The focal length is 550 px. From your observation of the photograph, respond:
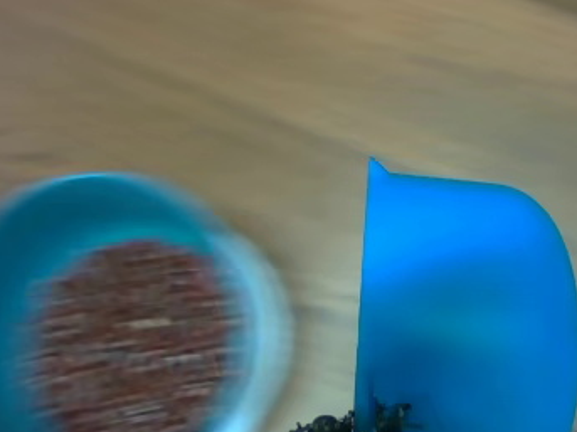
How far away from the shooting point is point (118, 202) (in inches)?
12.48

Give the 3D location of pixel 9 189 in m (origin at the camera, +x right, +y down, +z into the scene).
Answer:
(-0.197, -0.018, 0.424)

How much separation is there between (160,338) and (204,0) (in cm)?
26.4

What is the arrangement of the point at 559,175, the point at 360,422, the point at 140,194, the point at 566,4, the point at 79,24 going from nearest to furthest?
the point at 360,422 < the point at 140,194 < the point at 559,175 < the point at 566,4 < the point at 79,24

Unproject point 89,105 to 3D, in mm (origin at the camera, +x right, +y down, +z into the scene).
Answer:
(-143, -81, 431)

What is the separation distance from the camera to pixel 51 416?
0.318 meters

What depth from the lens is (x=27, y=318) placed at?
33.6 centimetres

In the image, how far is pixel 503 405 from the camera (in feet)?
0.323

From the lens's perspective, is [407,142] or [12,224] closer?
[12,224]

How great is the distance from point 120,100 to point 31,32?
0.317ft

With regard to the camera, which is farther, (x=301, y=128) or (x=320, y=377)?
(x=301, y=128)

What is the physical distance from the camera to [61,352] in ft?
1.063

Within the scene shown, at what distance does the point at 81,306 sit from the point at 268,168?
0.148 meters

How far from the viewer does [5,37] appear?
462 mm

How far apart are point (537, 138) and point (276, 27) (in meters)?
0.208

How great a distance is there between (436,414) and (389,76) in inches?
12.96

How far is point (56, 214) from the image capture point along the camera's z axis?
0.319 meters

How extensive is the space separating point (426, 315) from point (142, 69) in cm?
37.8

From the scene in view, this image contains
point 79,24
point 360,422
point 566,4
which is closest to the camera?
point 360,422

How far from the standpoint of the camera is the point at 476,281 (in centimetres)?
10.4

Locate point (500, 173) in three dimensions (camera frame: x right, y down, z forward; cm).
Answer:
(14.5, -2.9, 35.8)

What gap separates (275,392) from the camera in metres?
0.348

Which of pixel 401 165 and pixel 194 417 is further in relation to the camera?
pixel 401 165
